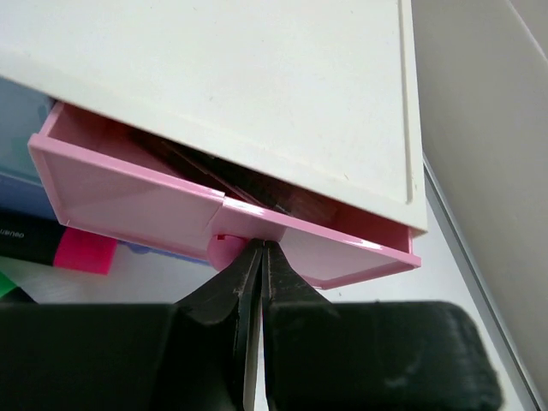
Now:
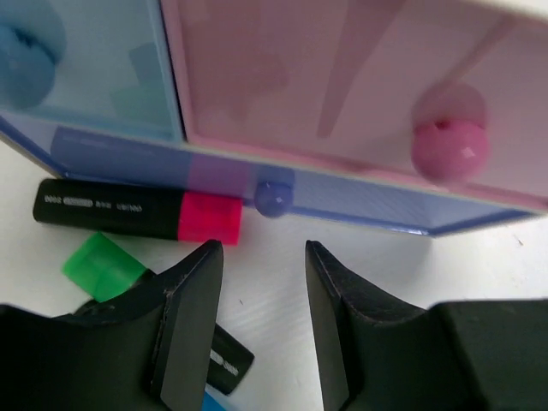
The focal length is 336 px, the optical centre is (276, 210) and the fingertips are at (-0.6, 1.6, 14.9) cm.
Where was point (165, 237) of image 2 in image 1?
[41, 262]
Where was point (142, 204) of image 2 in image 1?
[25, 232]
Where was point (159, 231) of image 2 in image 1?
[37, 257]
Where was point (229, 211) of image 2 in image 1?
[104, 247]
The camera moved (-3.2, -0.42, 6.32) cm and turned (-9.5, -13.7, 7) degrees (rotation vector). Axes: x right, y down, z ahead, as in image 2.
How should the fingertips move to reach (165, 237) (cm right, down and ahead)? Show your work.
Match in image 1: (41, 262)
Lens distortion: small, but the parallax is too slight for a reliable depth
Depth by eye ≈ 17.9 cm
Right of the camera = (x - centre x) × depth / focal length = (165 - 276) × 17.9 / 336 = -5.9 cm
Down from the camera = (y - centre y) × depth / focal length = (237 - 210) × 17.9 / 336 = 1.4 cm
Offset = (right, down, depth) - fingertips = (-5.9, 1.4, 17.9) - (-0.6, 1.6, 14.9) = (-5.3, -0.2, 3.0) cm
Would closing now pinch that exact spot? no
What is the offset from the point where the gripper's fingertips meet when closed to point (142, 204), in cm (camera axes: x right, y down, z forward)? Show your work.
Match in image 1: (25, 232)
Lens distortion: small
Corrected for the turn = (25, 232) rotated by (9.5, 13.7, -7) degrees = (134, 199)
Parallax in x = 134 - 142 = -8 px, too small to triangulate
Depth by eye ≈ 17.6 cm
Right of the camera = (x - centre x) × depth / focal length = (142 - 276) × 17.6 / 336 = -7.0 cm
Down from the camera = (y - centre y) × depth / focal length = (204 - 210) × 17.6 / 336 = -0.3 cm
Offset = (right, down, depth) - fingertips = (-7.0, -0.3, 17.6) - (-0.6, 1.6, 14.9) = (-6.4, -1.9, 2.7) cm
Would closing now pinch that exact spot? no
